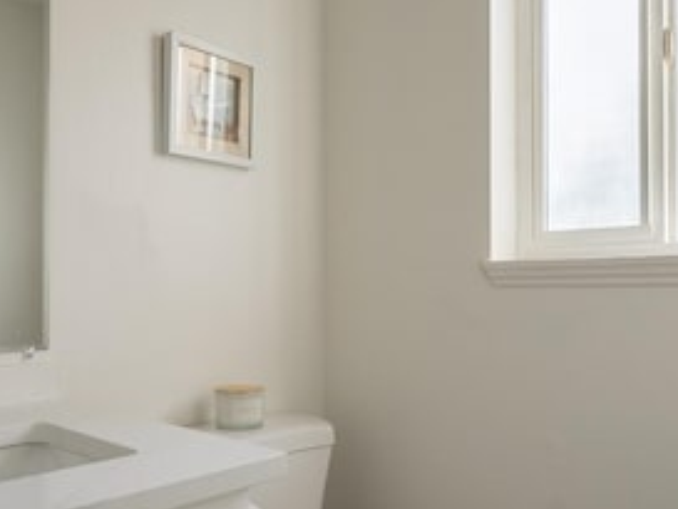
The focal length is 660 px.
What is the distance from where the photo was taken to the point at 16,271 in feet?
3.75

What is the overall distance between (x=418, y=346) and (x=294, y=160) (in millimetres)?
582

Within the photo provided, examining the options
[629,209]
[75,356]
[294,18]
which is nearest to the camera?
[75,356]

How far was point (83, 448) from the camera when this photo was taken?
37.9 inches

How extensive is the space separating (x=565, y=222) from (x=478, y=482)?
632 mm

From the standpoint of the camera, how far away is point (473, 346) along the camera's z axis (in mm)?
1553

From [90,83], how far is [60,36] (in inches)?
3.9

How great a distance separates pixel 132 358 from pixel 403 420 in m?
0.70

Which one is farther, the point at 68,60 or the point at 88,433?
the point at 68,60

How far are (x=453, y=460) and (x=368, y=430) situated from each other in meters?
0.24

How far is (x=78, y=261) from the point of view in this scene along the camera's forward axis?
4.08ft

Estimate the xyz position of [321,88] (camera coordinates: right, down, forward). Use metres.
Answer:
(-0.06, -0.46, 1.86)

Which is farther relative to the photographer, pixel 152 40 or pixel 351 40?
pixel 351 40

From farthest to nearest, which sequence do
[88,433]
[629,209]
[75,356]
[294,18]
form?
[294,18] > [629,209] > [75,356] > [88,433]

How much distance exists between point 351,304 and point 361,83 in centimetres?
59

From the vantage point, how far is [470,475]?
1541 mm

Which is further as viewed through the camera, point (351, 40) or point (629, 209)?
point (351, 40)

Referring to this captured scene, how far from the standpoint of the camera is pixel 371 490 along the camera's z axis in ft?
5.58

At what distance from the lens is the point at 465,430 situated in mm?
1552

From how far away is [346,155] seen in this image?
5.95 feet

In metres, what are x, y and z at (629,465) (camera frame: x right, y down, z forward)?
(0.56, 0.42, 1.34)

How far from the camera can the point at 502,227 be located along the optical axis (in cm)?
158

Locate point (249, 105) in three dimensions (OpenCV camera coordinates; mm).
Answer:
(-226, -360, 1613)
